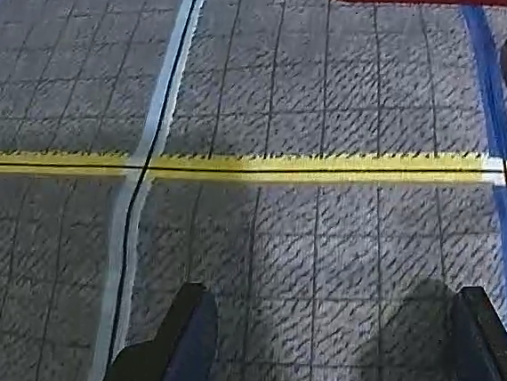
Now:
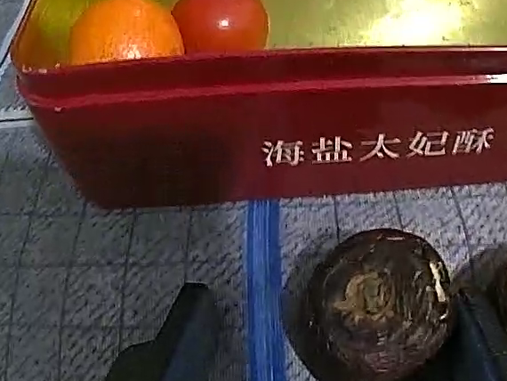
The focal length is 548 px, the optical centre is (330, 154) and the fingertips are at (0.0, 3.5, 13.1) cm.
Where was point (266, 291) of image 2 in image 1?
[486, 53]
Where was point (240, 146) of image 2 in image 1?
out of view
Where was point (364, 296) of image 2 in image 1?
out of view
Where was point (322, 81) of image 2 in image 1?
out of view
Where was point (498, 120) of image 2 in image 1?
out of view
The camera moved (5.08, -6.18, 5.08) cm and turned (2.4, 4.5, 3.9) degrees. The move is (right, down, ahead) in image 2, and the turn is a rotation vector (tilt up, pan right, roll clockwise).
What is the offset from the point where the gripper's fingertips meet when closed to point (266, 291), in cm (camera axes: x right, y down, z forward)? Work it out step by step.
In image 1: (486, 53)
Lens distortion: small
Without the rotation = (486, 53) rotated by (-2.4, -4.5, -3.9) degrees = (433, 70)
Shift in y = 70 − 291 = -221 px
Pixels from centre = 70 − 154 = -84 px
Depth = (focal length × move down − pixels from centre × move ahead) ÷ shift = (548 × (-6.18) − (-84) × 5.08) ÷ (-221) = (-3386.64 − (-426.72)) ÷ (-221) = -2959.92 ÷ (-221) = 13.4 cm
Right of the camera = (x − centre x) × depth ÷ focal length = (266 − 330) × 13.4 ÷ 548 = -1.6 cm
Down from the camera = (y − centre y) × depth ÷ focal length = (291 − 154) × 13.4 ÷ 548 = 3.4 cm
From the fingertips = (right, down, depth) − fingertips = (-1.6, 3.4, 13.4) − (0.0, 3.5, 13.1) = (-1.6, -0.1, 0.3) cm
If I closed now, would that point be between the fingertips? yes
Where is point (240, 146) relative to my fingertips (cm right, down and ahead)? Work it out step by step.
In image 1: out of view, so can't triangulate
Estimated depth ≈ 12.6 cm
Right of the camera = (x − centre x) × depth ÷ focal length = (240 − 330) × 12.6 ÷ 548 = -2.1 cm
Down from the camera = (y − centre y) × depth ÷ focal length = (146 − 154) × 12.6 ÷ 548 = -0.2 cm
From the fingertips = (right, down, depth) − fingertips = (-2.1, -0.2, 12.6) − (0.0, 3.5, 13.1) = (-2.1, -3.7, -0.5) cm
If I closed now, would that point be between the fingertips? no
